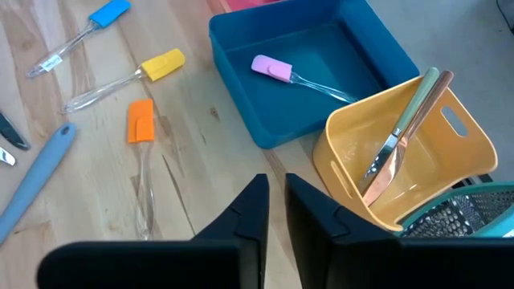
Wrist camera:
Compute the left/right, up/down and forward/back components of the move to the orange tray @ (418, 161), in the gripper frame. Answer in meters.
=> It's 0.228 meters to the right, 0.105 meters down and 0.253 meters forward.
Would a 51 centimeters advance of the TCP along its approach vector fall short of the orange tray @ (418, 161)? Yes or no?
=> no
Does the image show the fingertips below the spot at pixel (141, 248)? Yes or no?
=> No.
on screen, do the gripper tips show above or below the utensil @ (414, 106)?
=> The gripper tips appear below the utensil @ (414, 106) in the 2D image.
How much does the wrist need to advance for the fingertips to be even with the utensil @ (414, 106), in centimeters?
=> Roughly 23.5 centimeters ahead of the tips.
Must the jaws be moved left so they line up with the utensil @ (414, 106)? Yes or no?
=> no
